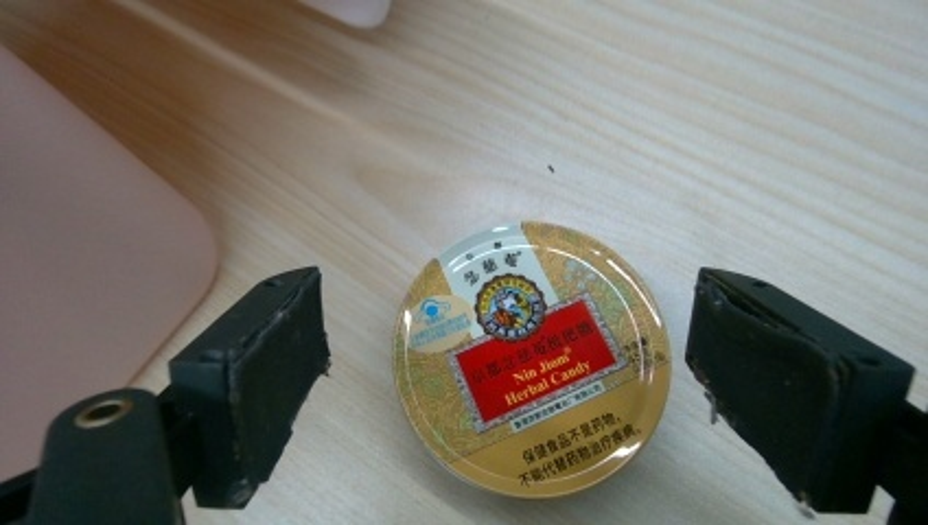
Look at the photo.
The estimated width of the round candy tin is 7 cm.
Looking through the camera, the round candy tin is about 12 cm away.
